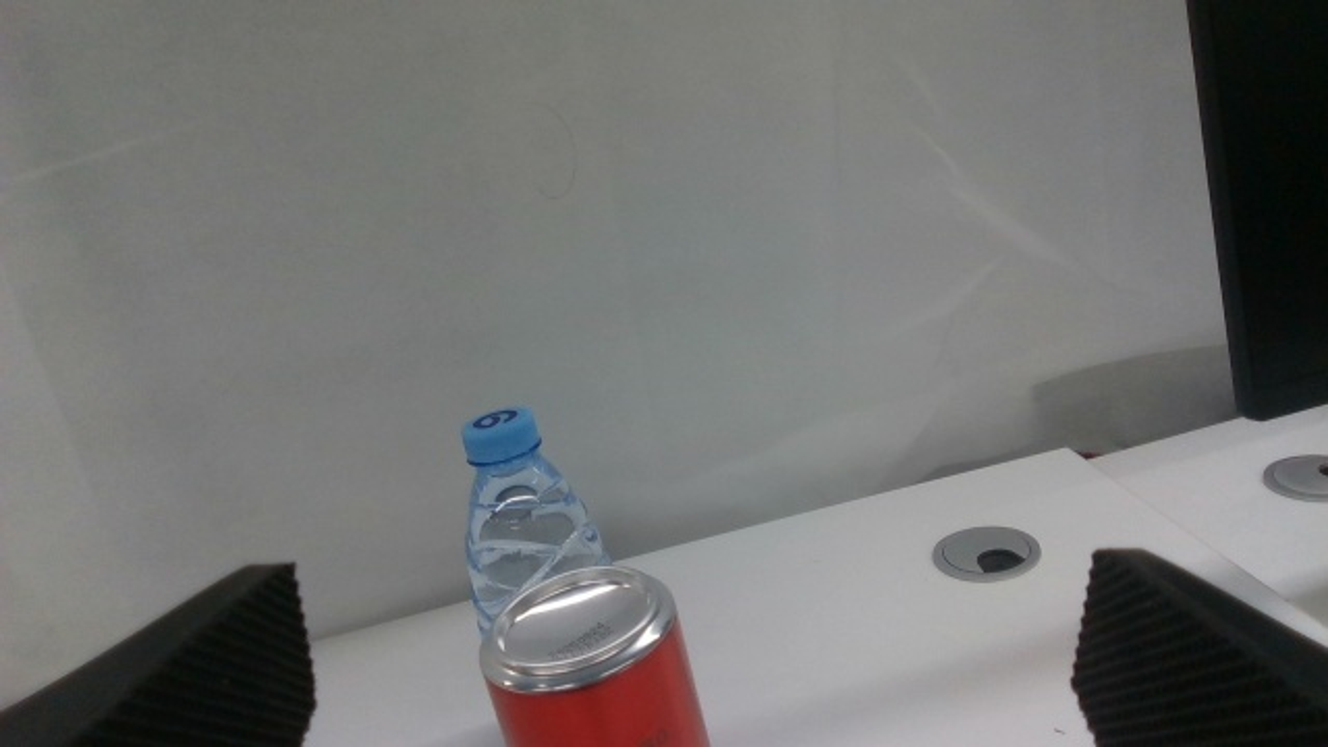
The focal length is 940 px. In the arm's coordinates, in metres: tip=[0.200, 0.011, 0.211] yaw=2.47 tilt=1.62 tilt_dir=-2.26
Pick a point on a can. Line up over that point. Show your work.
Can: pixel (592, 665)
Going straight down, the gripper lands: below the image
Offset right in the image ≈ -0.045 m
Offset up in the image ≈ 0.146 m
Image right, in the arm's axes = (cos(yaw), sin(yaw)) = (cos(2.47), sin(2.47)) = (-0.783, 0.622)
Image up, in the arm's axes = (-sin(yaw), cos(yaw)) = (-0.622, -0.783)
Move = offset right × image right + offset up × image up = -0.045 × (-0.783, 0.622) + 0.146 × (-0.622, -0.783) = (-0.056, -0.142) m
New position = tip + move = (0.200, 0.011) + (-0.056, -0.142) = (0.144, -0.131) m
Length of the move = √((-0.056)² + (-0.142)²) = 0.153 m
Lined up before the move (within 0.02 m)? 0.153 ≥ 0.02, so no
